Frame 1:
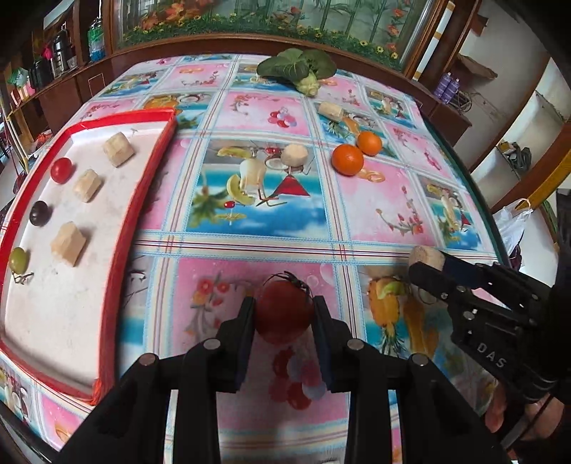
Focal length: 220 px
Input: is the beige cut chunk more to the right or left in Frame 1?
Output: left
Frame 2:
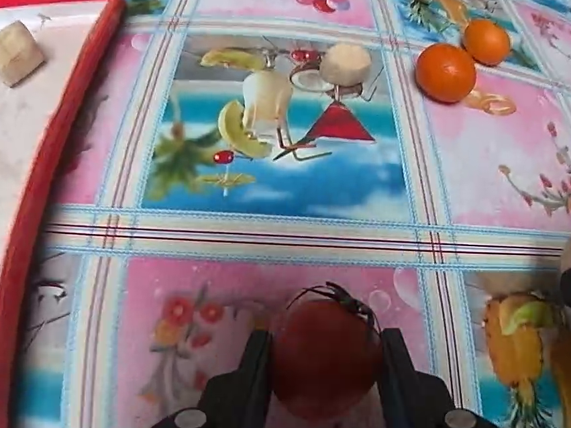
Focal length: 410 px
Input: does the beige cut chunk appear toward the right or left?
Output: left
